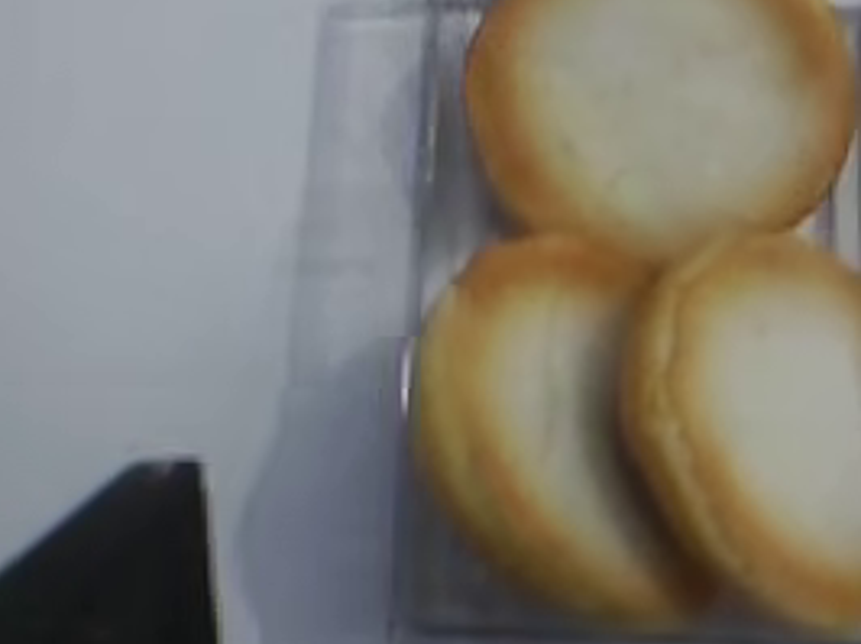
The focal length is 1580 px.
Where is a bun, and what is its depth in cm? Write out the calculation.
Location: (665, 108)
Edge pixels: (474, 130), (839, 31)
Apparent size = √((839 − 474)² + (130 − 31)²) = 378 px
Actual size ≈ 9.2 cm
Depth = focal length × actual size / apparent size = 1580 × 9.2 / 378 = 38.5 cm
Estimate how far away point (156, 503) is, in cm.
10.6
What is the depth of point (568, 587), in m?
0.326
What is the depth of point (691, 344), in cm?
33.1
